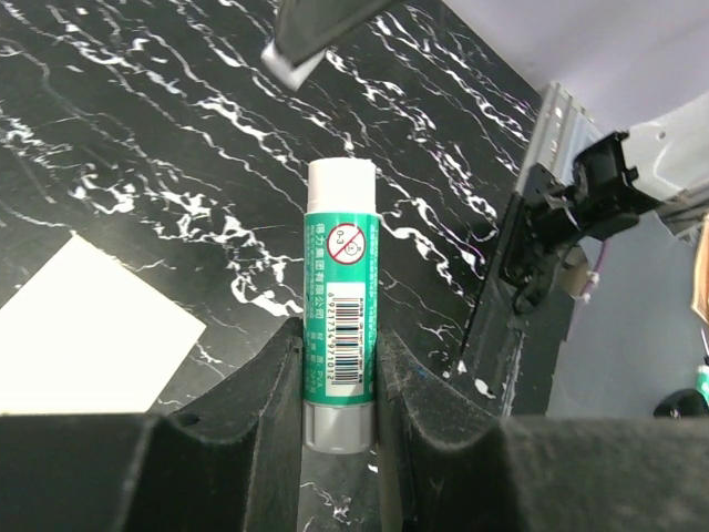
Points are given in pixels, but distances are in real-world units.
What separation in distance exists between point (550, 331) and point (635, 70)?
0.421m

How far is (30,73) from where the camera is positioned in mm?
351

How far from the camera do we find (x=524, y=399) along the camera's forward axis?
491 millimetres

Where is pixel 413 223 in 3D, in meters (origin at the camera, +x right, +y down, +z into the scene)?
(0.061, -0.044, 0.497)

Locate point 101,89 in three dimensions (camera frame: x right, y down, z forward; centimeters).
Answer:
(-20.1, -14.0, 37.5)

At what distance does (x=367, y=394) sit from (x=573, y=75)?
757 millimetres

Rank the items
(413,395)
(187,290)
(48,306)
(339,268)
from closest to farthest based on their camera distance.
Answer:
(413,395), (339,268), (48,306), (187,290)

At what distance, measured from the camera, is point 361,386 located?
4.63 inches

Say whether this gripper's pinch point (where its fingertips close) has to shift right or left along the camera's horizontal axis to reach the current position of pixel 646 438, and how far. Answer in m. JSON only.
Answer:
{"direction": "right", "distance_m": 0.025}

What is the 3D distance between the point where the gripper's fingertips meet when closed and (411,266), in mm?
332

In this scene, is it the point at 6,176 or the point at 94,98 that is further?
the point at 94,98

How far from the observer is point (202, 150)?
0.402 m

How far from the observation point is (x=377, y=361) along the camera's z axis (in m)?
0.116

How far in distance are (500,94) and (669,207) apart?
1.206 ft

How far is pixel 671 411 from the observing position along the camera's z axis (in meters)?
0.580

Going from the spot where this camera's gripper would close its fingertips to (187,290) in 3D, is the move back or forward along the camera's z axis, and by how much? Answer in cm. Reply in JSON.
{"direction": "forward", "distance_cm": 20.6}

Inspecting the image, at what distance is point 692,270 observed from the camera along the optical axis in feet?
2.536

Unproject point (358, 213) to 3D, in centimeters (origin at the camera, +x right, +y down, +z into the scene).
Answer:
(0.1, -1.3, 11.7)

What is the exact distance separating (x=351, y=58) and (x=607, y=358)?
1.533 feet

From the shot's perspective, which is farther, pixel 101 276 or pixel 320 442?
pixel 101 276

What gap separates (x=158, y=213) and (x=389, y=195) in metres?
0.228

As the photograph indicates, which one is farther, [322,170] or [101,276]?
[101,276]

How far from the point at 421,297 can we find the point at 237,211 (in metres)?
0.193

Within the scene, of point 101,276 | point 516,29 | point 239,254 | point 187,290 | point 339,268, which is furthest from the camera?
point 516,29

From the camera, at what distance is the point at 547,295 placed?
0.555 metres

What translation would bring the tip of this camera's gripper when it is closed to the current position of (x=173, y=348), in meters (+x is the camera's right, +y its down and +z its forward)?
(-0.123, 0.039, 0.186)

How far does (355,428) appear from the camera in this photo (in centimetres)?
11.7
